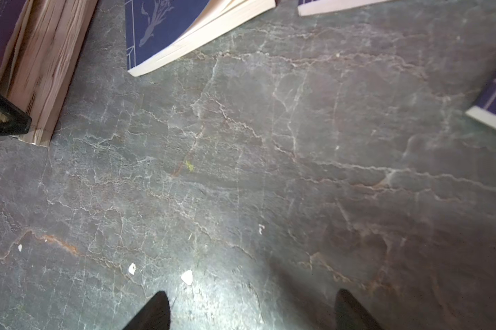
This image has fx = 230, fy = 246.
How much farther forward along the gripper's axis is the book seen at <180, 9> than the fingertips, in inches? 5.9in.
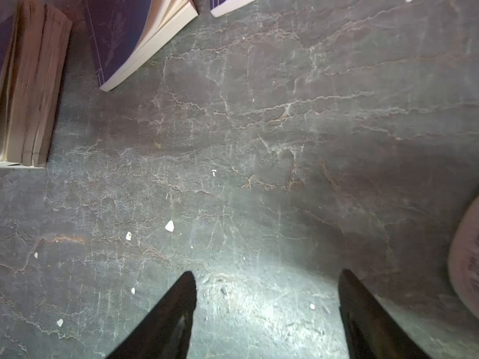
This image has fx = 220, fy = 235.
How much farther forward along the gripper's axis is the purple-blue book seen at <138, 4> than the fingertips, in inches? 7.4in.
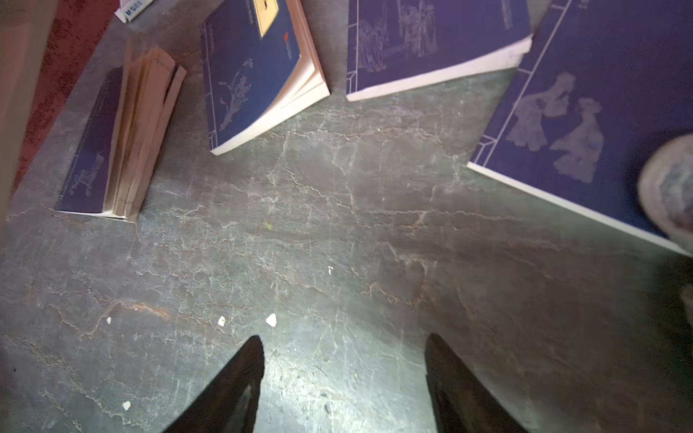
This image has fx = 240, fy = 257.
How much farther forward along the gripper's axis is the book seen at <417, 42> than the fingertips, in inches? 6.6in.
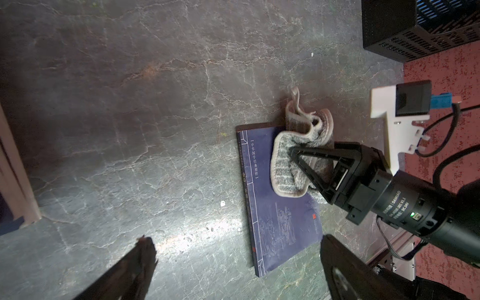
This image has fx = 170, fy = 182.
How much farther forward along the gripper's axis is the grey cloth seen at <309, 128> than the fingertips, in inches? 5.5in.
